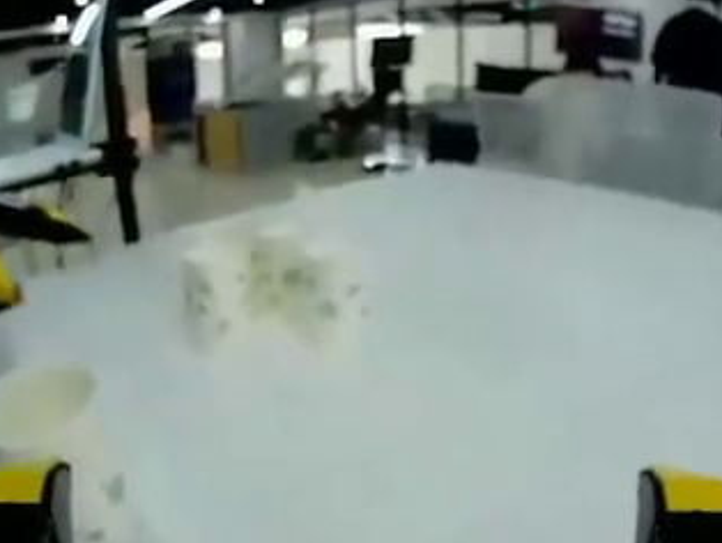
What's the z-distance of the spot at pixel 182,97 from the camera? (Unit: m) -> 5.146
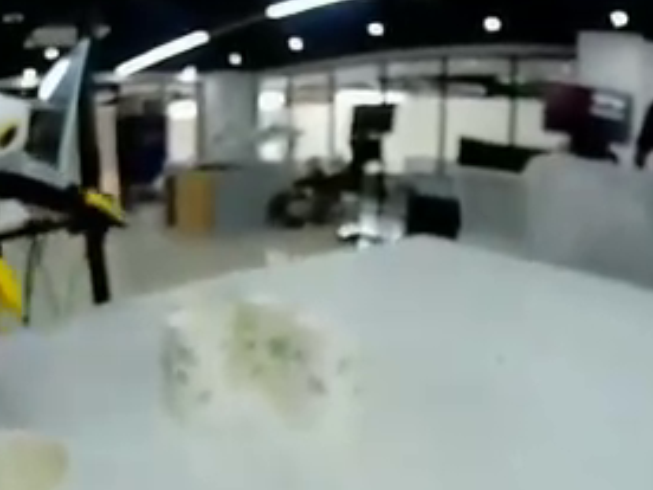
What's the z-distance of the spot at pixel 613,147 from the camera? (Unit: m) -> 2.712
